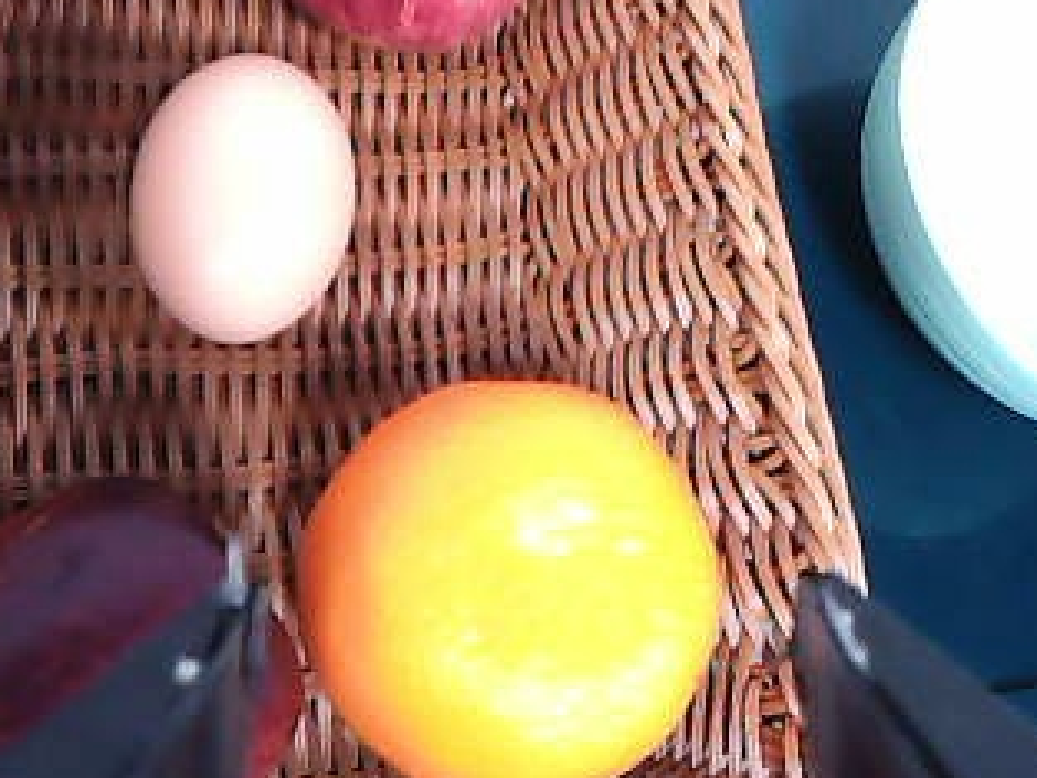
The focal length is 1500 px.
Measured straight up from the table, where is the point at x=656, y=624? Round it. 0.07 meters
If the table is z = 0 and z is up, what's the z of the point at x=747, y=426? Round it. 0.05 meters
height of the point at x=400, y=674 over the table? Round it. 0.06 meters
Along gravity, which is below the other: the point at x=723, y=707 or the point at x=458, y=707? the point at x=723, y=707
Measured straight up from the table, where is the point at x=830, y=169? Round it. 0.00 meters
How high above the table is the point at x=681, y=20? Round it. 0.06 meters
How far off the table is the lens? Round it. 0.32 meters
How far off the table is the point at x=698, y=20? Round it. 0.06 meters
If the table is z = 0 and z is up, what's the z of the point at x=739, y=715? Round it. 0.05 meters
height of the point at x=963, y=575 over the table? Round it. 0.00 meters
